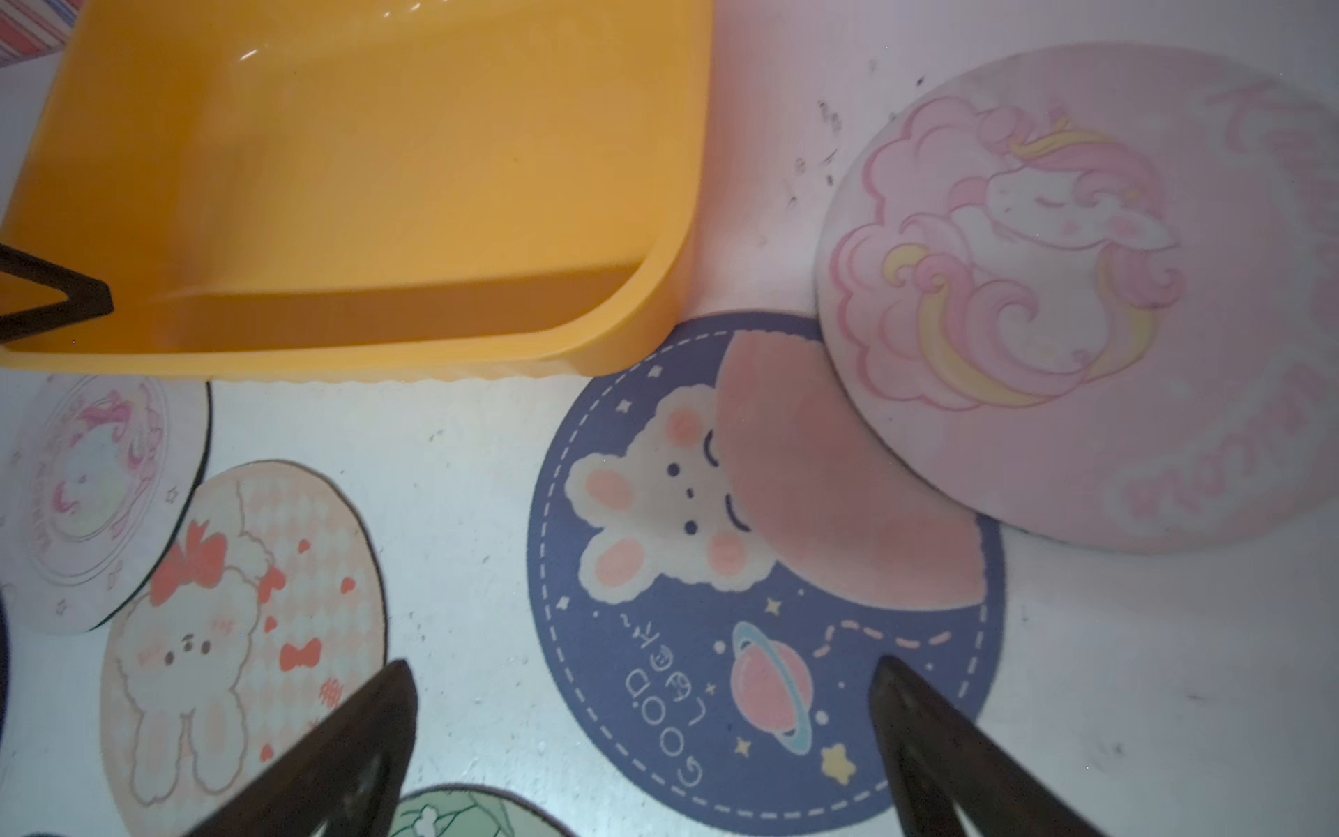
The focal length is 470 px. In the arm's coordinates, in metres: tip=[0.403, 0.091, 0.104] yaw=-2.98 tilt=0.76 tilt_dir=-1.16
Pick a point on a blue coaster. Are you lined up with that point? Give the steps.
Blue coaster: at (768, 616)
Where the gripper would land if it went straight down: (708, 626)
Error right in the picture ≈ 0.023 m
Error up in the picture ≈ 0.003 m
Picture right, in the arm's axes = (cos(yaw), sin(yaw)) = (cos(-2.98), sin(-2.98)) = (-0.987, -0.161)
Picture up, in the arm's axes = (-sin(yaw), cos(yaw)) = (0.161, -0.987)
Move = error right · picture right + error up · picture up = 0.023 · (-0.987, -0.161) + 0.003 · (0.161, -0.987) = (-0.022, -0.007) m
New position = tip + move = (0.403, 0.091) + (-0.022, -0.007) = (0.381, 0.084) m
Length of the move = √((-0.022)² + (-0.007)²) = 0.023 m
Lined up (within 0.02 m)? 0.023 ≥ 0.02, so no
